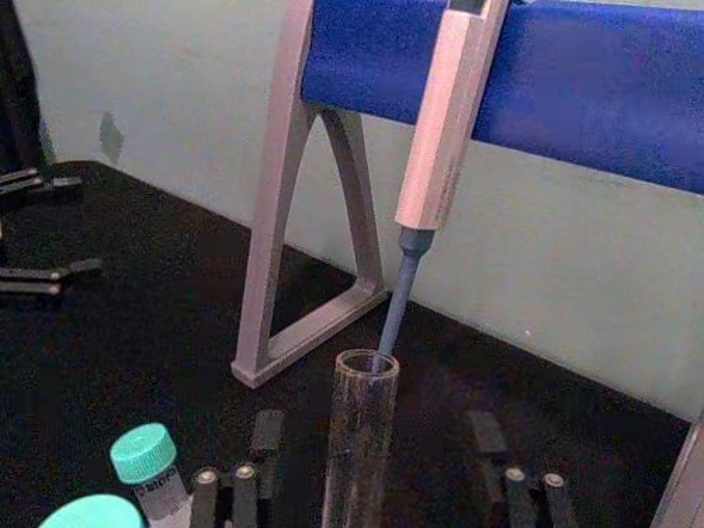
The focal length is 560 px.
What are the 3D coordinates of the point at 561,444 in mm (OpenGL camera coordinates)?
(139, -120, -367)

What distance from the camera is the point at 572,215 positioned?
0.392 meters

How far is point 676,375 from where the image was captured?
0.389m

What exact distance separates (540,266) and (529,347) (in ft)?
0.250

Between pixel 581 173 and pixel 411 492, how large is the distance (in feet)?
0.781

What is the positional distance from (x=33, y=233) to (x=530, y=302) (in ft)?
1.774

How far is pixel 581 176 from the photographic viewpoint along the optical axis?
37.8 centimetres

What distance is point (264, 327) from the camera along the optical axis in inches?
15.57

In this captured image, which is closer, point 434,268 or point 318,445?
point 318,445

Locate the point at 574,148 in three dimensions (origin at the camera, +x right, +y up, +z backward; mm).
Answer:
(100, 52, -247)

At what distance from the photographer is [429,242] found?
286 mm

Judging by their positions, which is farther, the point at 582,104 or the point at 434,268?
the point at 434,268

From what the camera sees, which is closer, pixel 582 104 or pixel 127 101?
pixel 582 104

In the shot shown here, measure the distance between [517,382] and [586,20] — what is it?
267 millimetres

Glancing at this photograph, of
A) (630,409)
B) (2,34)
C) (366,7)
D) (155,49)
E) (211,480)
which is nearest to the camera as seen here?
(211,480)

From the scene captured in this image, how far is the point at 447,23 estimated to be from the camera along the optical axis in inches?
9.53

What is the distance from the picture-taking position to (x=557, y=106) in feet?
0.816

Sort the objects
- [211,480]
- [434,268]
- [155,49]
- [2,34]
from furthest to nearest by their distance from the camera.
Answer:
[2,34]
[155,49]
[434,268]
[211,480]

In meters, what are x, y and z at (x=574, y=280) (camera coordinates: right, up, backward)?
(0.165, -0.012, -0.410)

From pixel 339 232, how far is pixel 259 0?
0.748ft

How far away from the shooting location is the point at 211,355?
442 mm

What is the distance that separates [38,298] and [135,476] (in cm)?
16.8

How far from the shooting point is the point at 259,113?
22.08 inches
